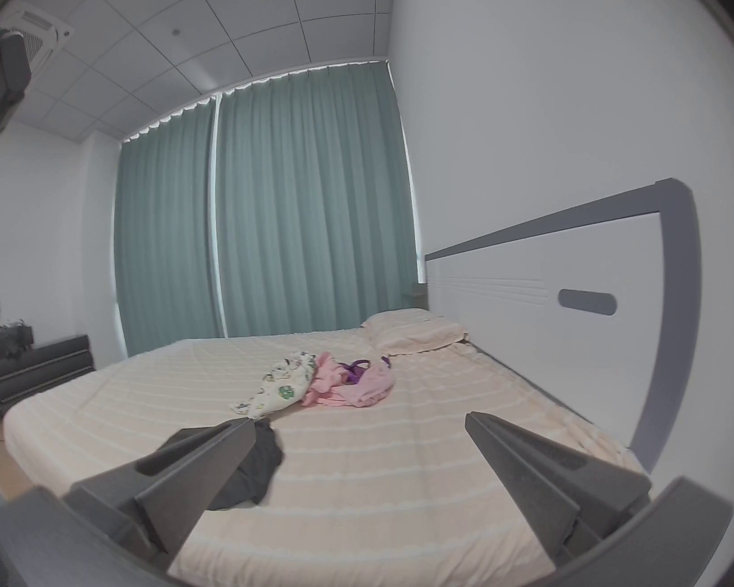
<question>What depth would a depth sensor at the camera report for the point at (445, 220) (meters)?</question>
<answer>~1.21 metres</answer>
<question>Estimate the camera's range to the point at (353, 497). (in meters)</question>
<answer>~0.30 metres</answer>
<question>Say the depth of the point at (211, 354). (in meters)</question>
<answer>~1.17 metres</answer>
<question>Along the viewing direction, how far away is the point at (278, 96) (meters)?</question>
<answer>~1.78 metres</answer>
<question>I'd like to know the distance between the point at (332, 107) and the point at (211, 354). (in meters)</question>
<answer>~2.25 metres</answer>
